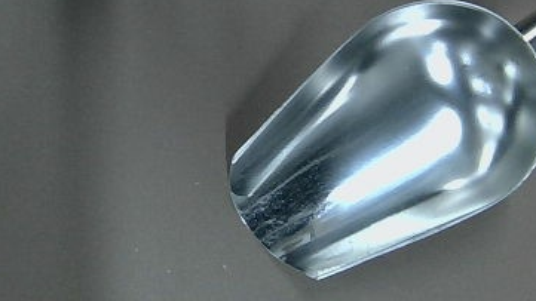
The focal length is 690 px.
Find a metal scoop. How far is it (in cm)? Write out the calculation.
Pixel: (391, 141)
Edge pixels: (427, 0), (509, 193)
Apparent span = √((509 - 427)² + (193 - 0)²) = 210 px
Actual span ≈ 9.2 cm
Depth = focal length × actual span / apparent span = 690 × 9.2 / 210 = 30.2 cm
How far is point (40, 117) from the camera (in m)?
0.34
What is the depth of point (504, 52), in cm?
30.5
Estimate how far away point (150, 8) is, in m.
0.34
